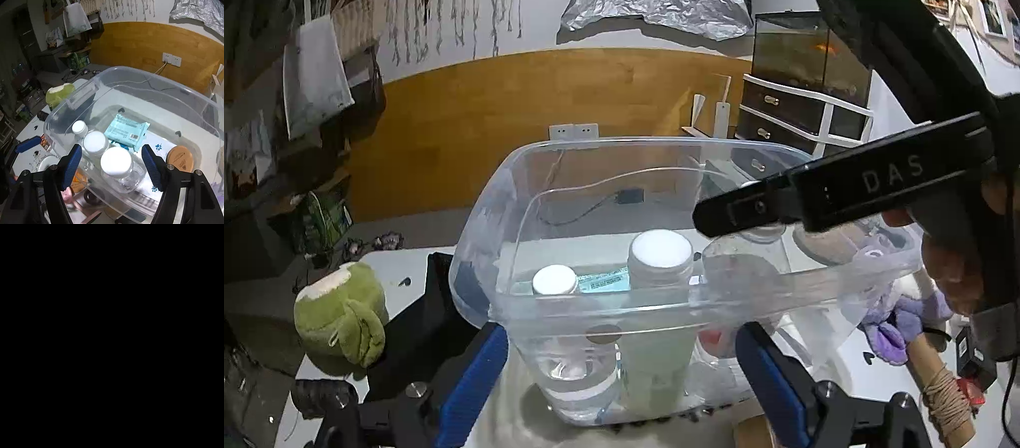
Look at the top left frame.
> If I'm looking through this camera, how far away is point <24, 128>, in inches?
About 18.4in from the camera.
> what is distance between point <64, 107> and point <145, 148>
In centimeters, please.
Just about 18.7cm.
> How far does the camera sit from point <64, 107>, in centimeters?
It's roughly 21.8cm from the lens.
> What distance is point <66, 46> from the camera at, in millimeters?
Approximately 1237mm.
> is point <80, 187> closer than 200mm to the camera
no
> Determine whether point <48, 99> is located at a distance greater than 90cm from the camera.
no
